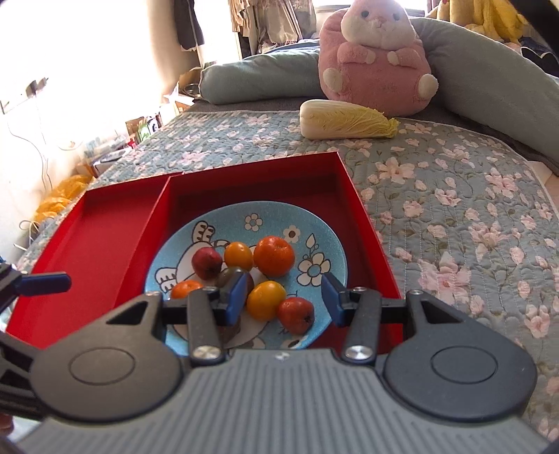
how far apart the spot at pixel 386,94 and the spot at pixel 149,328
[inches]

24.9

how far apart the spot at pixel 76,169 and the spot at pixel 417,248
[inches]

65.5

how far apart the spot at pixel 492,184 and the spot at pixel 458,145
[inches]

5.6

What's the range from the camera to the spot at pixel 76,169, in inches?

45.3

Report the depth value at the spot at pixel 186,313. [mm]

86

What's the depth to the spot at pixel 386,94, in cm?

53.2

